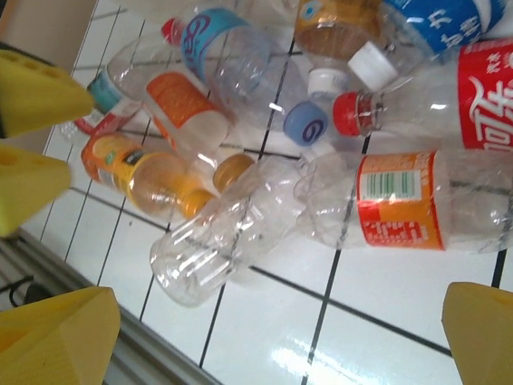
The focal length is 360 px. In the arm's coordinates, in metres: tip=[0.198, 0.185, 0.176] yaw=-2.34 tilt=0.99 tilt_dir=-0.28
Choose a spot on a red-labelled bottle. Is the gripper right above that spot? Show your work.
Red-labelled bottle: at (489, 96)
Spot straight below the gripper: (436, 303)
Gap right in the picture ≈ 0.056 m
Gap up in the picture ≈ 0.095 m
Picture right, in the arm's axes = (cos(yaw), sin(yaw)) = (cos(-2.34), sin(-2.34)) = (-0.696, -0.718)
Picture up, in the arm's axes = (-sin(yaw), cos(yaw)) = (0.718, -0.696)
Move = gap right × picture right + gap up × picture up = 0.056 × (-0.696, -0.718) + 0.095 × (0.718, -0.696) = (0.029, -0.106) m
Target = tip + move = (0.198, 0.185) + (0.029, -0.106) = (0.227, 0.079) m
Length of the move = √(0.029² + (-0.106)²) = 0.110 m
Lined up (within 0.02 m)? 0.110 ≥ 0.02, so no
